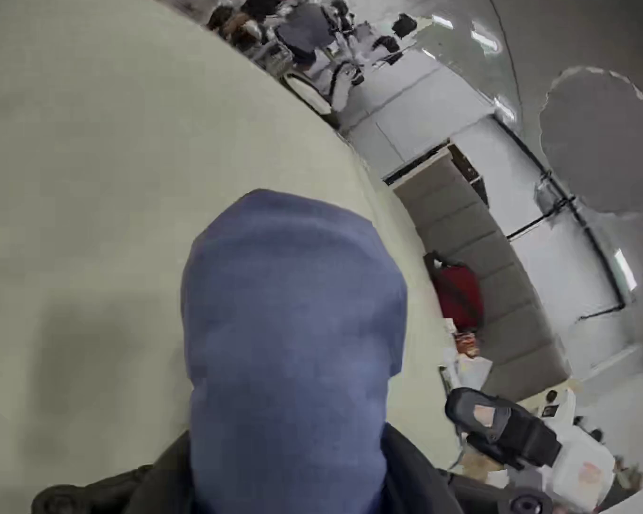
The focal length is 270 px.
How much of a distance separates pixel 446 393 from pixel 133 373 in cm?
60.6

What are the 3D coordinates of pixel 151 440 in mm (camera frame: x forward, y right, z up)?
(97, -87, -93)

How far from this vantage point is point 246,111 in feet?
1.418

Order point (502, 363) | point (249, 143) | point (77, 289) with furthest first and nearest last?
point (502, 363) → point (249, 143) → point (77, 289)

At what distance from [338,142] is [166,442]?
3.343ft

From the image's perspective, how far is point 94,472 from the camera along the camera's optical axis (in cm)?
6.3

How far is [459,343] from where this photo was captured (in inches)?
31.60

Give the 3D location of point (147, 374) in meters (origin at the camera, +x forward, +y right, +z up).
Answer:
(0.116, -0.095, -0.063)

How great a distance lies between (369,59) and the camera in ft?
6.339

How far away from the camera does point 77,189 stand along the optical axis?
12.9cm

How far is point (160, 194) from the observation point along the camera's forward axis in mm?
189

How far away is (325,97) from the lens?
2415mm

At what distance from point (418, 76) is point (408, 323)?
3.600 metres

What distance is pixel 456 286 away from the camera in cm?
88.5

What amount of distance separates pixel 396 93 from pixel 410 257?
313.7 cm

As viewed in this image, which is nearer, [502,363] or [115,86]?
[115,86]

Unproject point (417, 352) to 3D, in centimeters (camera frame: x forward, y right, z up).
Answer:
(47.9, 19.0, -18.0)

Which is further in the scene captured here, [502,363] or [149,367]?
[502,363]

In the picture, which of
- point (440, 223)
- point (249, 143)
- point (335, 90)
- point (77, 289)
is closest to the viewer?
point (77, 289)

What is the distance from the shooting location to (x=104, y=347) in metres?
0.104

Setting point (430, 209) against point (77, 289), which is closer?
point (77, 289)

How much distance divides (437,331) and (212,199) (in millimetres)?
668

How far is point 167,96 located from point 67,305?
291mm
